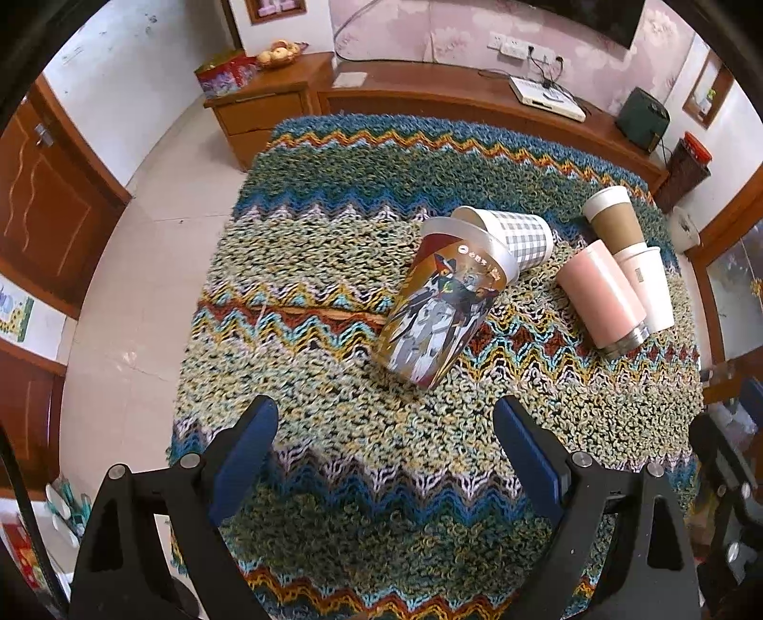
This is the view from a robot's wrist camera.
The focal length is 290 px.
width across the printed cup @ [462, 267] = 0.064 m
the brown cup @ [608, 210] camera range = 0.240 m
